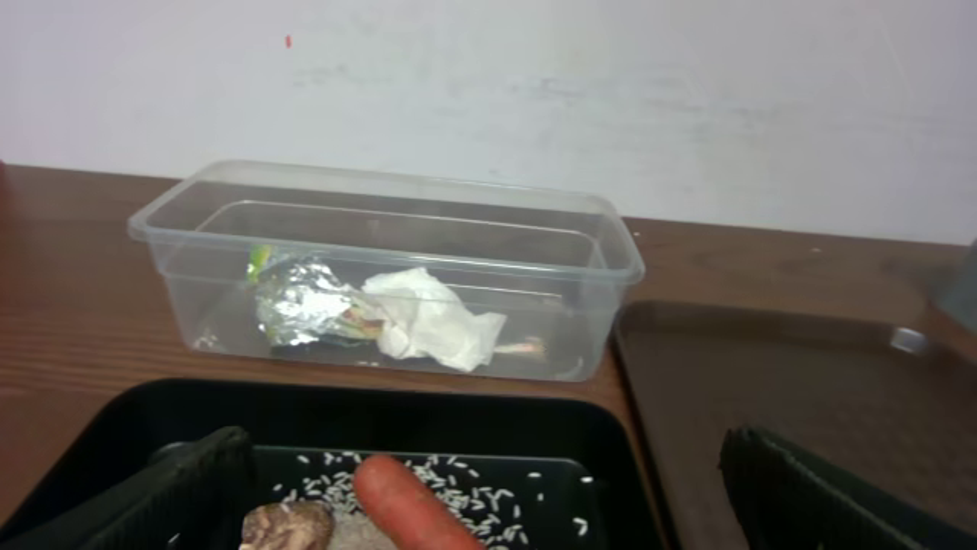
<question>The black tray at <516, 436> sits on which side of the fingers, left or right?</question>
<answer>Right</answer>
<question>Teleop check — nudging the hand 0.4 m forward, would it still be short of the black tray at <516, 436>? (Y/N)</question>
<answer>N</answer>
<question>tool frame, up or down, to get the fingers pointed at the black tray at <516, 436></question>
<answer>Down</answer>
